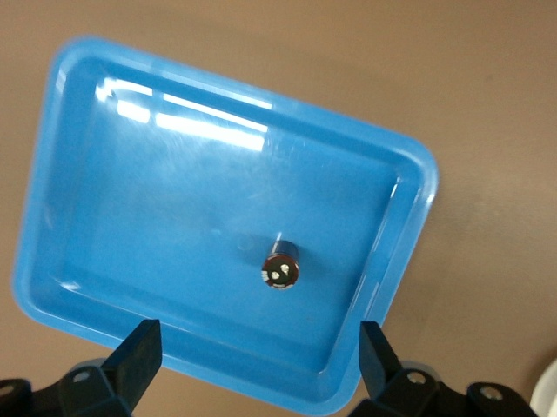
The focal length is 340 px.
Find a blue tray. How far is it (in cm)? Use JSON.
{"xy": [70, 174], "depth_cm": 30.9}
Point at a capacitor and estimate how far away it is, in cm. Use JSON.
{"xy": [280, 265], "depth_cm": 26.6}
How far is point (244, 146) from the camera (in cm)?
29.9
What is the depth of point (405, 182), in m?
0.285
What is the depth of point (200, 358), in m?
0.316
